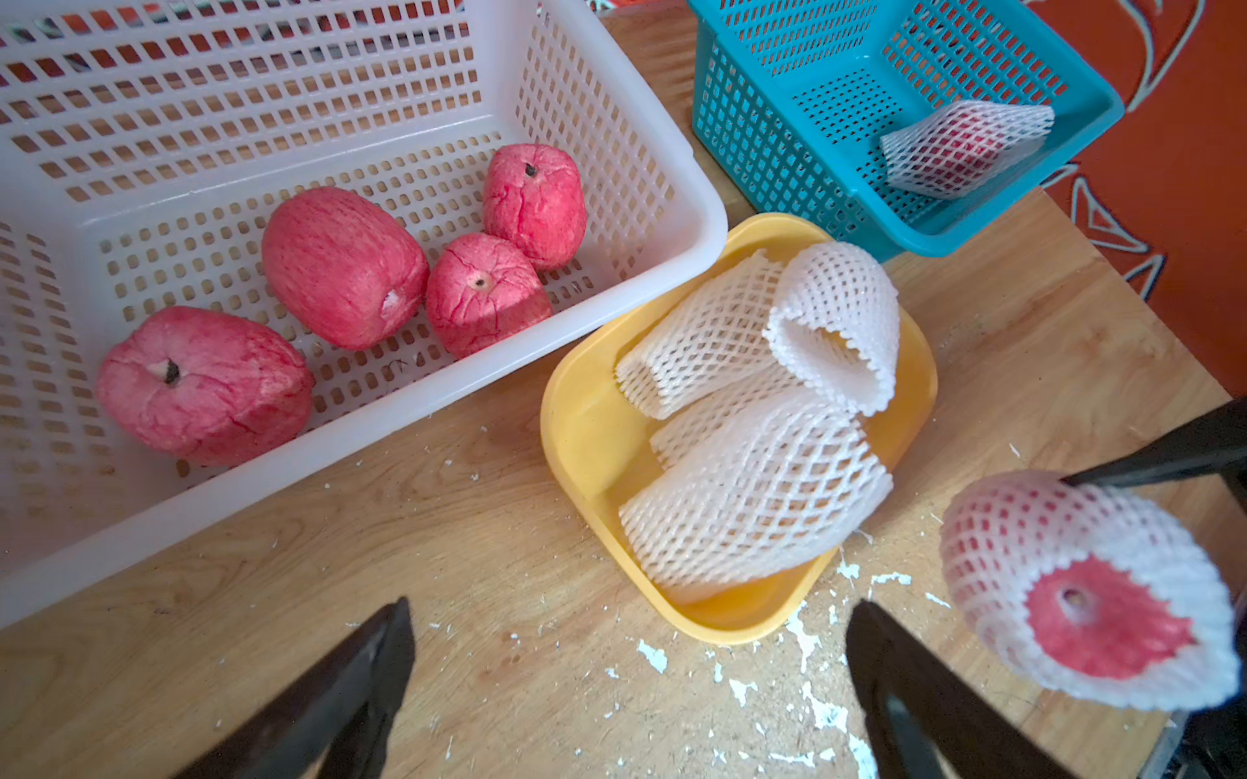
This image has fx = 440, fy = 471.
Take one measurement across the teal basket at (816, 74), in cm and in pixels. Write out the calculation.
Physical span ≈ 34.0 cm
Edge pixels: (695, 130), (1105, 130)
Apparent span = 1105 - 695 = 410 px
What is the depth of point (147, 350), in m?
0.19
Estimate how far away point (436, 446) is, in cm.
26.3
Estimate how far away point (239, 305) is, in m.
0.26
